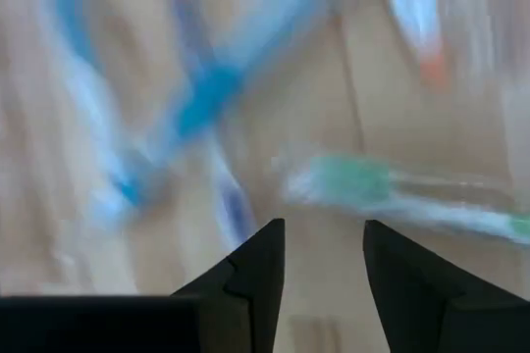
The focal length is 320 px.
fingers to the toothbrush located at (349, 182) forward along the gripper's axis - 1.5 cm
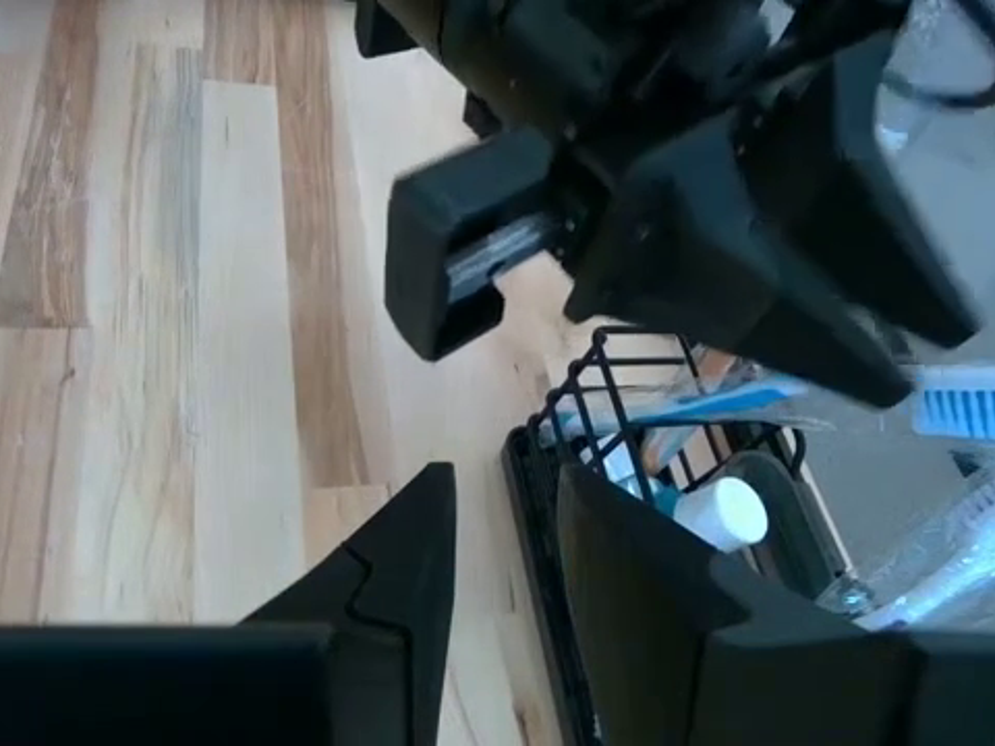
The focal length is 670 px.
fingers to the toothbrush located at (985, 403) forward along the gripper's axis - 4.3 cm
